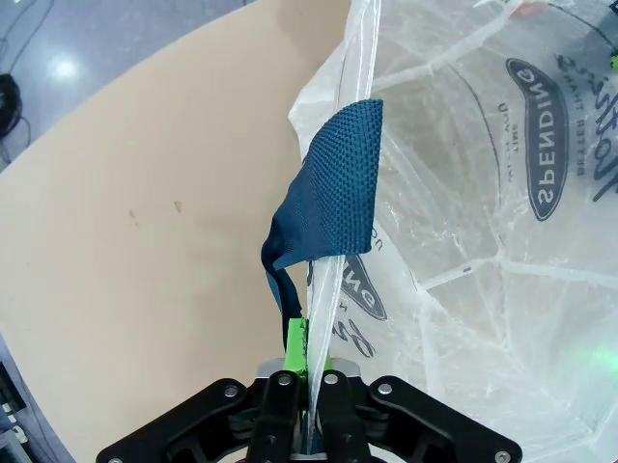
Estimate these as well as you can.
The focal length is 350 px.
### Tell me how far into the scene the spot at pixel (230,50) sits, measured from the camera.
A) 7.1 centimetres
B) 20.7 centimetres
C) 12.1 centimetres
D) 35.4 centimetres
D) 35.4 centimetres

### For this image, determine the depth of the spot at pixel (171,88).
A) 11.7 centimetres
B) 16.9 centimetres
C) 24.5 centimetres
D) 35.5 centimetres
D) 35.5 centimetres

### what is distance of the spot at pixel (41,96) to the camera
A) 65.1 centimetres
B) 19.9 centimetres
C) 117.8 centimetres
D) 35.9 centimetres
C) 117.8 centimetres

### How far from the camera would you say the spot at pixel (53,192) is?
A) 35.7 centimetres
B) 16.8 centimetres
C) 3.7 centimetres
D) 7.9 centimetres
A) 35.7 centimetres

### The spot at pixel (98,118) — depth?
A) 17.2 centimetres
B) 8.3 centimetres
C) 35.4 centimetres
D) 4.0 centimetres
C) 35.4 centimetres

### Depth of the spot at pixel (223,266) from the viewer?
A) 22.5 centimetres
B) 36.9 centimetres
C) 8.3 centimetres
D) 13.7 centimetres
B) 36.9 centimetres

### In this picture, how far from the camera is the spot at pixel (177,326)?
A) 37.2 centimetres
B) 74.8 centimetres
A) 37.2 centimetres

